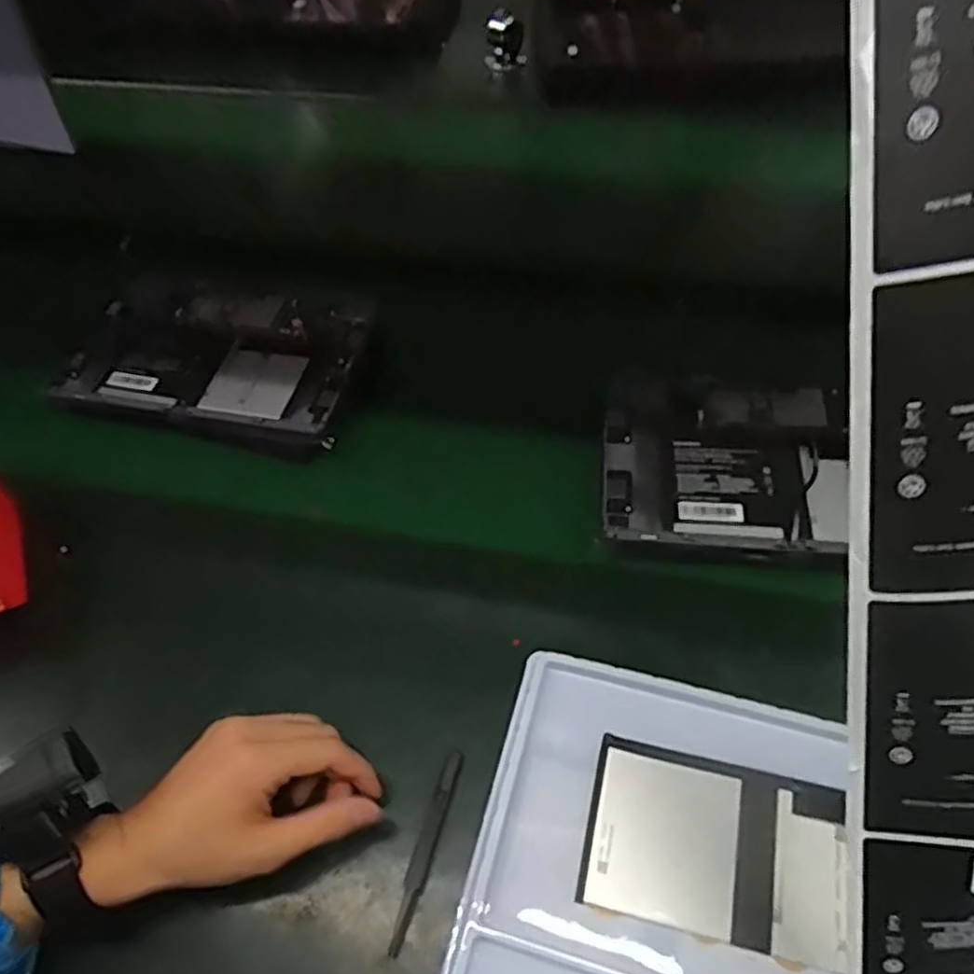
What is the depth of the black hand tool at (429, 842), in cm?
41.4
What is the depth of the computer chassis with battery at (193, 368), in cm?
63.0
